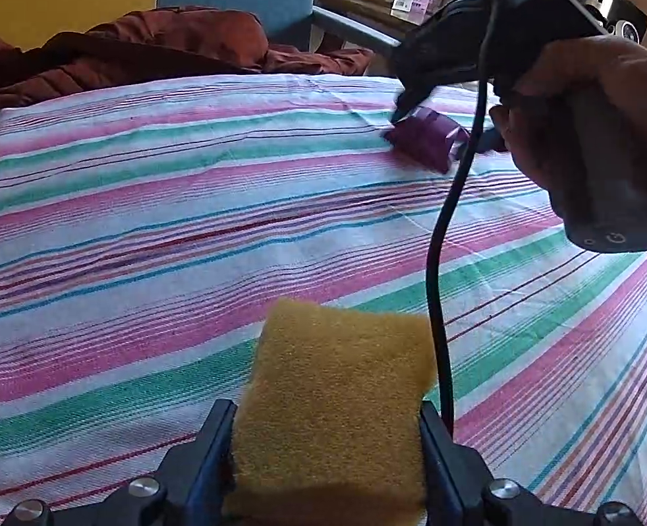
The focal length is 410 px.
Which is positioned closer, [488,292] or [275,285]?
[275,285]

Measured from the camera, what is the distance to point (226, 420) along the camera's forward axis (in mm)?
100

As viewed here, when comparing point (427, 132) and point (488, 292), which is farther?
point (427, 132)

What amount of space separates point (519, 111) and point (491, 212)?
106 millimetres

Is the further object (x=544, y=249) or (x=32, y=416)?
(x=544, y=249)

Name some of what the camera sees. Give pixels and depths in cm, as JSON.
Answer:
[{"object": "purple packet", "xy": [427, 143], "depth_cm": 28.4}, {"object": "yellow sponge", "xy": [332, 410], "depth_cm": 10.1}, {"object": "wooden table", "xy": [365, 8], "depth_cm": 93.3}, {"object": "rumpled rust-brown jacket", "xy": [121, 47], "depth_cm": 36.2}]

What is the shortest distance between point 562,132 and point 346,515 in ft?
0.534

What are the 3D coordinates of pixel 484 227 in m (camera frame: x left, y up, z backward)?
(-0.102, 0.024, -0.244)

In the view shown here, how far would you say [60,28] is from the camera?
1.867ft

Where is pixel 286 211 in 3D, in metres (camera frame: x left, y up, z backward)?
(0.019, 0.026, -0.207)

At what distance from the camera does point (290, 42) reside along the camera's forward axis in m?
0.850

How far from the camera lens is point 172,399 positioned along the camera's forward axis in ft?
0.393

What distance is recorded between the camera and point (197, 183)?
8.29 inches

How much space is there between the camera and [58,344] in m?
0.122

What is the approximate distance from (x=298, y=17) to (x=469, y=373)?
924 millimetres

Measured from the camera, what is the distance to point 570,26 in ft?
0.426

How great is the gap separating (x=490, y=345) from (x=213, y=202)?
0.151 m

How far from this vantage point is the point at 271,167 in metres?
0.238
